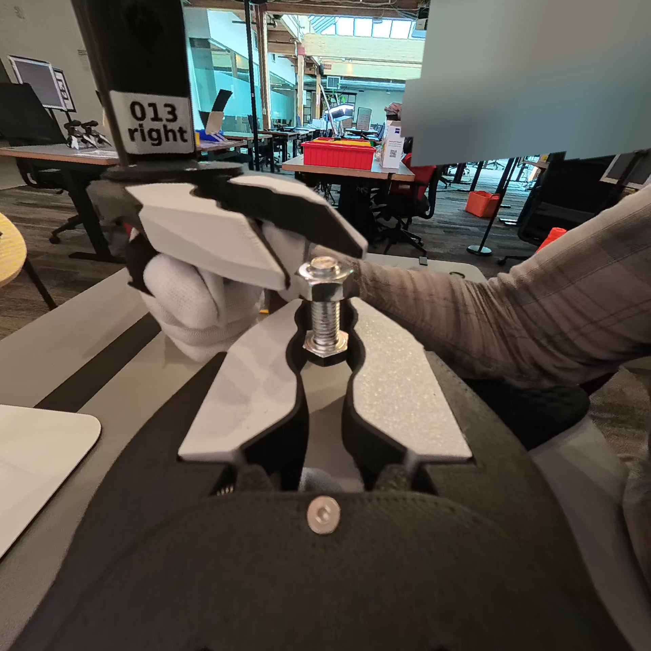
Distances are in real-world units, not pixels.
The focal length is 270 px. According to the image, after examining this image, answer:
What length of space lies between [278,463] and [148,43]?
0.200 meters

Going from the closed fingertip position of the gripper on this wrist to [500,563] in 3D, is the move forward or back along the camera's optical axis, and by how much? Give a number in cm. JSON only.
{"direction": "back", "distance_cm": 9.9}

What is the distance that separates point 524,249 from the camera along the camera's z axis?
2993 millimetres

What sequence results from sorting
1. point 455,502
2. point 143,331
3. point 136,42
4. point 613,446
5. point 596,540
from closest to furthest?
point 455,502, point 136,42, point 596,540, point 143,331, point 613,446

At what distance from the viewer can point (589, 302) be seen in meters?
0.227

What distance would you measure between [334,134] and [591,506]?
3657mm

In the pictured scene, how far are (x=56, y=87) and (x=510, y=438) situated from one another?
3.878 metres

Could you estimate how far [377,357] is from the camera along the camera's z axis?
0.090 m

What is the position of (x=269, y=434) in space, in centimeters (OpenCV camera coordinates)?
(-1.4, 2.7, 6.7)

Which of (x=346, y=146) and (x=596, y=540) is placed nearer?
(x=596, y=540)

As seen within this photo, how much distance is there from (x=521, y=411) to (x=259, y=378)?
1.095 feet

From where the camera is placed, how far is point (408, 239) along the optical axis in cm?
260.7

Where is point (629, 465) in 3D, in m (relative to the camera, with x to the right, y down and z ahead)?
(0.310, 0.143, 0.278)

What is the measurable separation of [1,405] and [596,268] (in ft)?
1.885

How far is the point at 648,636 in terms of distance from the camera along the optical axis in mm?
183

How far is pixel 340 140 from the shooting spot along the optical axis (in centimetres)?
184.8

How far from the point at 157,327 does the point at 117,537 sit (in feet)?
1.374

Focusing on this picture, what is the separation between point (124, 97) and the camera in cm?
14.3

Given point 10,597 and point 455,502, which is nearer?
point 455,502

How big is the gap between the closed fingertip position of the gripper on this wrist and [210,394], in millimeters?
79

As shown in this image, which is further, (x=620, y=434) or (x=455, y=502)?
(x=620, y=434)

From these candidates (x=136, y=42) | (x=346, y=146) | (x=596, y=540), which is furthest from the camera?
(x=346, y=146)

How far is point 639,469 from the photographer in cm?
25.1

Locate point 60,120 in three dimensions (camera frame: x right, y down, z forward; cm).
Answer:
(-361.5, -278.8, 372.1)

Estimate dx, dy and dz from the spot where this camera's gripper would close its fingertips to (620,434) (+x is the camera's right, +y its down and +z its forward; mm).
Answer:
(1280, 484, 1041)

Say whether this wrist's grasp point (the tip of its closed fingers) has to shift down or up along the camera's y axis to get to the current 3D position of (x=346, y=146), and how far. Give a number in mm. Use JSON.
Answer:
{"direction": "up", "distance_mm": 983}

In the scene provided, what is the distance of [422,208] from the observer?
229.7 cm
